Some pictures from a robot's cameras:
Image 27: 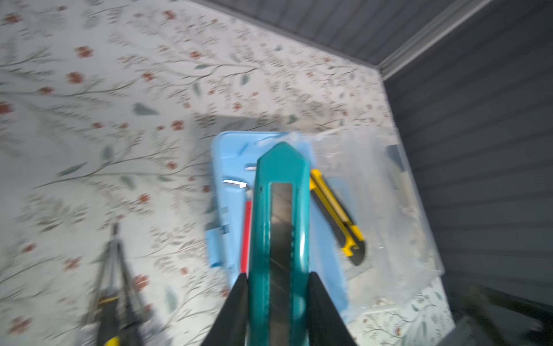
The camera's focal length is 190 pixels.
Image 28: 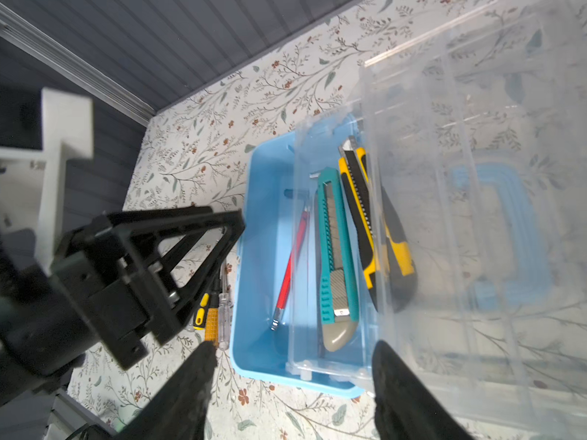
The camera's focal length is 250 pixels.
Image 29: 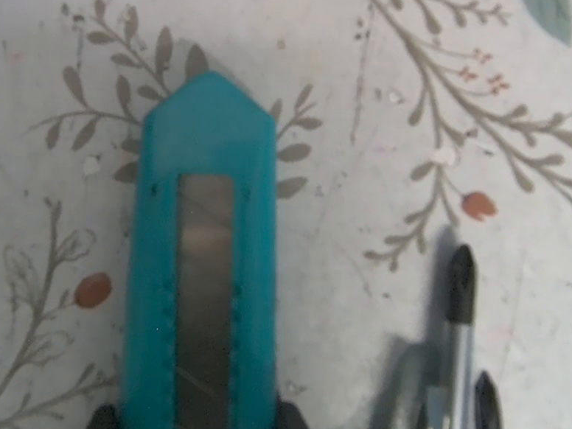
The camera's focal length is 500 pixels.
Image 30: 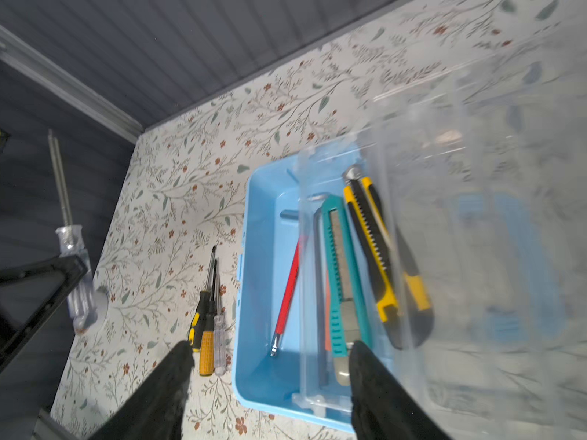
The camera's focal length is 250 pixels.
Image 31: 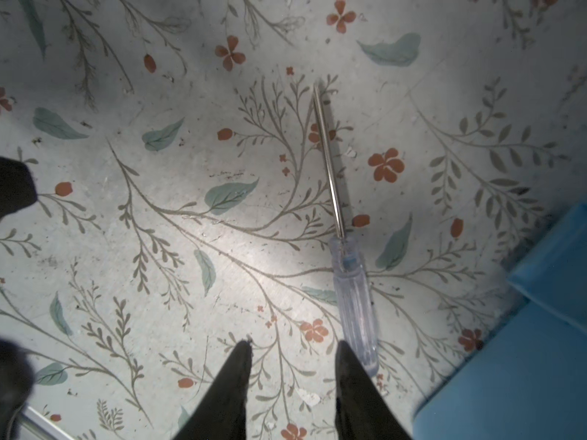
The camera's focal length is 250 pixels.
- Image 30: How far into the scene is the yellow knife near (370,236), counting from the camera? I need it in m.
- 0.229m.
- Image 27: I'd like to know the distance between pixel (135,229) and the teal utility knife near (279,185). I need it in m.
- 0.243m.
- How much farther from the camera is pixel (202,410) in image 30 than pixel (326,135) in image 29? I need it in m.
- 0.250m.
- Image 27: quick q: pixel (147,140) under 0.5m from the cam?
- Yes.
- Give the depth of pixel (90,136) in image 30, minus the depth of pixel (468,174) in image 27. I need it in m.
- 0.157m.
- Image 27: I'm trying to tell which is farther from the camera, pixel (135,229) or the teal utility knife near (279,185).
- Pixel (135,229).
